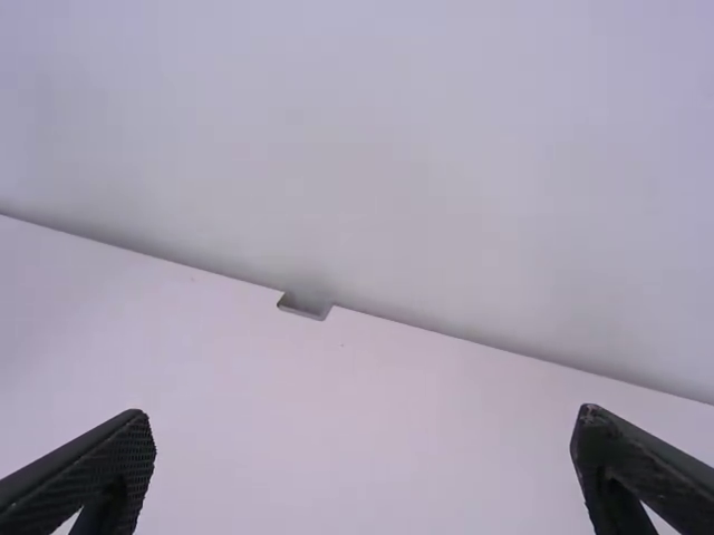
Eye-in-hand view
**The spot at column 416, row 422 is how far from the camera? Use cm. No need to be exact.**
I'd say 42 centimetres.

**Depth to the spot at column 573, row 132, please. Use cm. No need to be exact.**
That's 37 centimetres.

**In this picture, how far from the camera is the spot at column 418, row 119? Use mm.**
Looks like 405 millimetres.

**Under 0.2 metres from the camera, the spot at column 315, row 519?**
Nope.

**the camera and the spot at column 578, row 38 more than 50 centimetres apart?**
Nope.

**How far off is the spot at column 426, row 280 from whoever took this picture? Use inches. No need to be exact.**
Its depth is about 20 inches.

